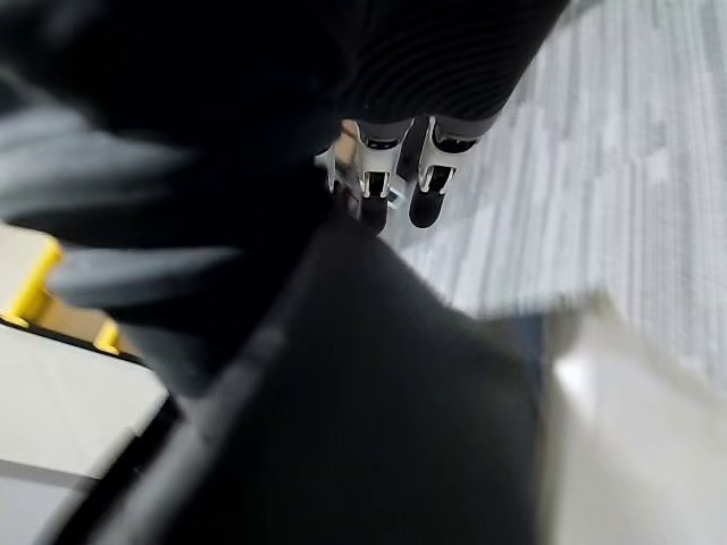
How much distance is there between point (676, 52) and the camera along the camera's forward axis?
726mm

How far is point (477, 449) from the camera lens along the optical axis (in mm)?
110

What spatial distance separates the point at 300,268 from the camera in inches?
2.71

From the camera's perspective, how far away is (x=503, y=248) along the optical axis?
0.989 m

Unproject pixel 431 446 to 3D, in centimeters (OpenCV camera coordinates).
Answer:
(2.0, 4.1, 8.8)

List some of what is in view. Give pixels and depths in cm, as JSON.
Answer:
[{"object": "dark shell", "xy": [375, 409], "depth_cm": 7.5}]

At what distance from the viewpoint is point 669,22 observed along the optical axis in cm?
76.4

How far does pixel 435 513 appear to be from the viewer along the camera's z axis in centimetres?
8.6

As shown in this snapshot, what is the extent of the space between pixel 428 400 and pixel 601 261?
2.664 feet

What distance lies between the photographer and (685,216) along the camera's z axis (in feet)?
1.984

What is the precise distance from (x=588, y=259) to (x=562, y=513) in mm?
751

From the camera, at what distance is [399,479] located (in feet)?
0.252

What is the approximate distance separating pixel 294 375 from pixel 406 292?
44 millimetres

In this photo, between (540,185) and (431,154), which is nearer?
(431,154)

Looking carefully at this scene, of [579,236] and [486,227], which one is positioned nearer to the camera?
[579,236]

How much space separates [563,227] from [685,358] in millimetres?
399

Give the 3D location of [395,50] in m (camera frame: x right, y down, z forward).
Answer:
(0.007, -0.037, 0.054)
